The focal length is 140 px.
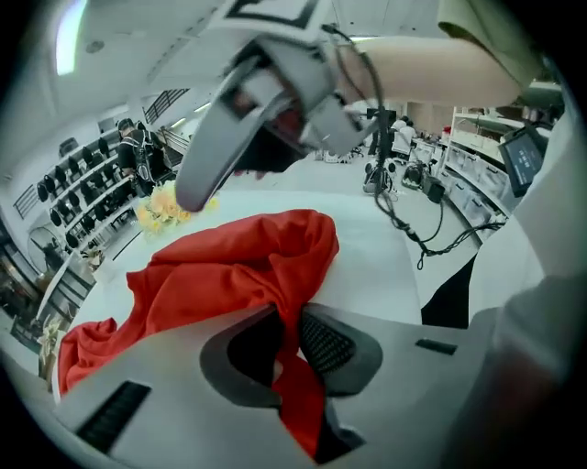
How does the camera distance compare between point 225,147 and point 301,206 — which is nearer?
point 225,147

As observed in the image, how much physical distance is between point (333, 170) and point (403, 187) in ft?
4.75

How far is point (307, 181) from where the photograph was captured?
2.50m

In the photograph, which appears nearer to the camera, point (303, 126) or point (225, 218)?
point (303, 126)

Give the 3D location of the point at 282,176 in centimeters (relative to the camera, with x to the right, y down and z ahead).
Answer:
(-18.1, -125.1, 281.9)

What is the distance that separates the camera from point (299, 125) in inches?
3.75

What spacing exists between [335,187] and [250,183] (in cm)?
167.7

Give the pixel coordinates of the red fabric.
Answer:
(229, 267)

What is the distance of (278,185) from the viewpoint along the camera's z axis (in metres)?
2.48

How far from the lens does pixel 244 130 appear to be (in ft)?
0.24

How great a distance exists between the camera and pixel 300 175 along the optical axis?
2.75 m

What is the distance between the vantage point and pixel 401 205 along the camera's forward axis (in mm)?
1630

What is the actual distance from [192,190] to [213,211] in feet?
0.79

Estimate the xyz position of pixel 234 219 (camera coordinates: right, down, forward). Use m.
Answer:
(-0.114, -0.031, 0.269)

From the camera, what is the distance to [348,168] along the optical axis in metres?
2.88

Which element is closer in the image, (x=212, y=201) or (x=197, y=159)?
(x=197, y=159)

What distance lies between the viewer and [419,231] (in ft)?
4.20

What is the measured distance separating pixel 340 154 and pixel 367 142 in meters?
5.40
